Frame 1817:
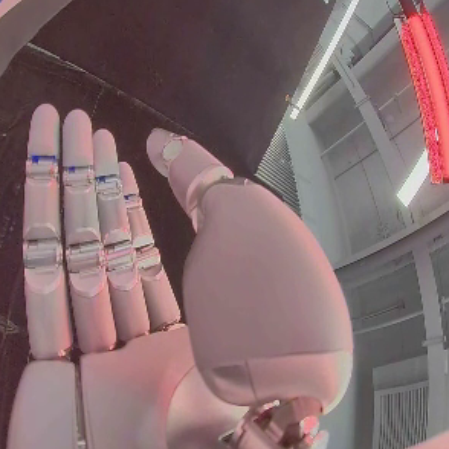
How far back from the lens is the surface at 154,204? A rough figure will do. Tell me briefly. The surface at 154,204 sits about 76 cm away.
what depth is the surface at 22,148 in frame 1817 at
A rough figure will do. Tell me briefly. It's about 45 cm away.
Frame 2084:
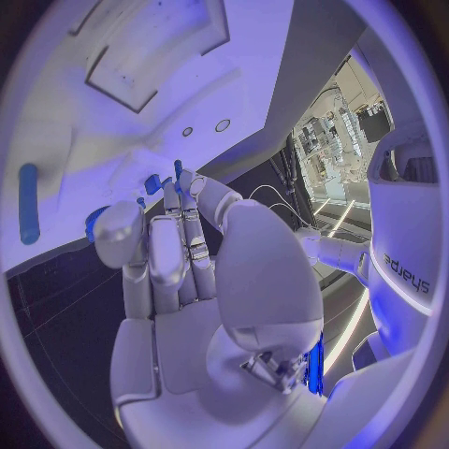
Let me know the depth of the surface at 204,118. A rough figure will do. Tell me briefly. The surface at 204,118 sits about 12 cm away.
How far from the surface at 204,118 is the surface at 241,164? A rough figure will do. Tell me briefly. About 37 cm, straight-line.
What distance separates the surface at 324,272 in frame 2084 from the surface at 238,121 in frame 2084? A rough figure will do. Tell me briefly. About 485 cm apart.
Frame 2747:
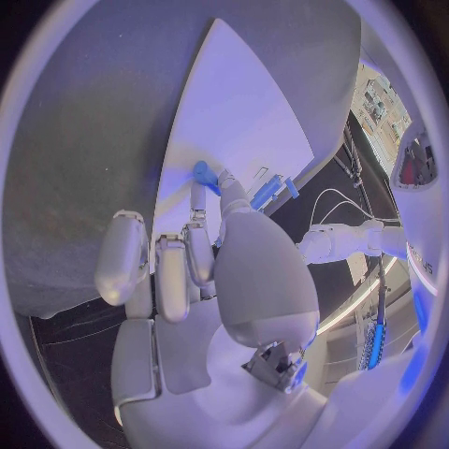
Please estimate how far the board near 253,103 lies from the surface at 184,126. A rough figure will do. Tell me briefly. It's about 6 cm.
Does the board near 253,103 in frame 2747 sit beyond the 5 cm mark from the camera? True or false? True.
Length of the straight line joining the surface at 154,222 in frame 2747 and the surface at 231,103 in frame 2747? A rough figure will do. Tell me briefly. It comes to 13 cm.
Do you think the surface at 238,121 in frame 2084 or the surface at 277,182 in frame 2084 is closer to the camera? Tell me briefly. The surface at 238,121 in frame 2084 is closest.
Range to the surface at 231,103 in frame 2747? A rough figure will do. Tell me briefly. 8 cm.
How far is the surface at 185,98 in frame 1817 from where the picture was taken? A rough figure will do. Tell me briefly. Maybe 86 cm.
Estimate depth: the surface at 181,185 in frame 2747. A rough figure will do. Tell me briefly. Estimated at 12 cm.
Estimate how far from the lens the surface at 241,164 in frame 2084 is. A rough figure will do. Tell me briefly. Somewhere near 46 cm.
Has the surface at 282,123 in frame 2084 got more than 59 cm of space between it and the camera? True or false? False.
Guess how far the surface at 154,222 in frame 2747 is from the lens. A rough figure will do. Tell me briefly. About 14 cm from the camera.
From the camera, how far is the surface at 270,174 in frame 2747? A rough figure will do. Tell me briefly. About 20 cm.
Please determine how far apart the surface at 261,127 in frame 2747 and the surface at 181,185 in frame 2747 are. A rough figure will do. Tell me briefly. That's roughly 9 cm.
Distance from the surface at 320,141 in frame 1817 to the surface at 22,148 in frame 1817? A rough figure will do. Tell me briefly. It's about 356 cm.
